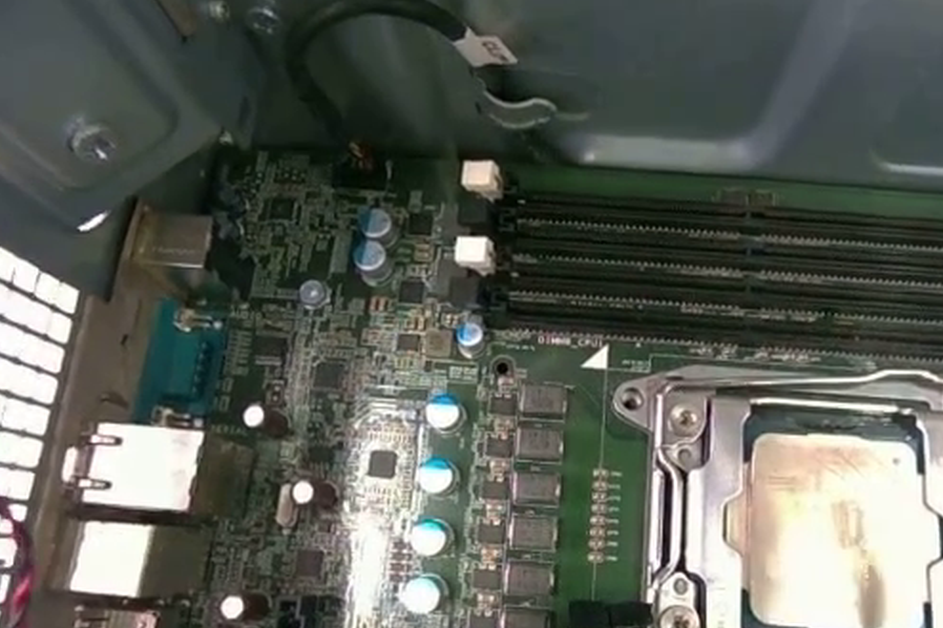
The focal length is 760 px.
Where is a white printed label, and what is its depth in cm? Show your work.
Pixel: (483, 50)
Opposite edges: (457, 48), (506, 48)
Size in pixels = 506 − 457 = 49 px
Actual size ≈ 1.1 cm
Depth = focal length × actual size ÷ size in pixels = 760 × 1.1 ÷ 49 = 17.1 cm
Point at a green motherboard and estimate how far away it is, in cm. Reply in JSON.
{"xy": [354, 365], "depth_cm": 18.8}
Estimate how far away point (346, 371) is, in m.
0.187
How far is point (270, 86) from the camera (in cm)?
17.2
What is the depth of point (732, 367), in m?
0.187
